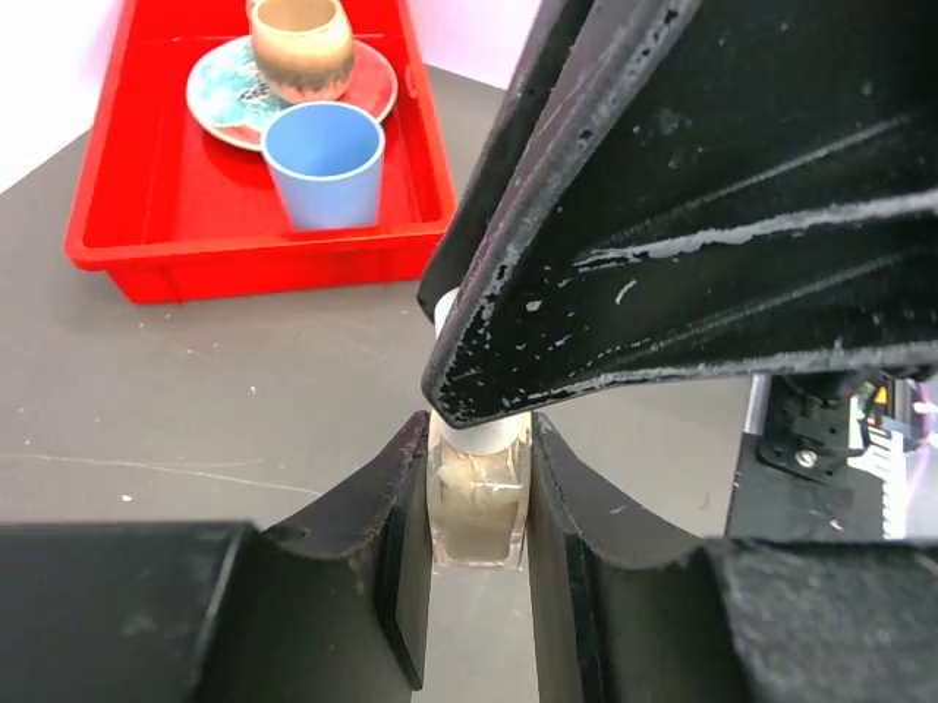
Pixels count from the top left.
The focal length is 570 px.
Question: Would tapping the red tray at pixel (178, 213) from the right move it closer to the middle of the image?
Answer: no

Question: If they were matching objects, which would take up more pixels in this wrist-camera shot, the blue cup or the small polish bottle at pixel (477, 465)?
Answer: the small polish bottle

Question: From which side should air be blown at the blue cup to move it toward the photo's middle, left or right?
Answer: left

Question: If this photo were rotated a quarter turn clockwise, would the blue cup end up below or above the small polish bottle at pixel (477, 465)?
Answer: above

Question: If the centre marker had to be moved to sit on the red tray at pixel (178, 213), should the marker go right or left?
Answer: left

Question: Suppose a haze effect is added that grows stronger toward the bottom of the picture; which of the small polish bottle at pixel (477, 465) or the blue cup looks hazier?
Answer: the small polish bottle

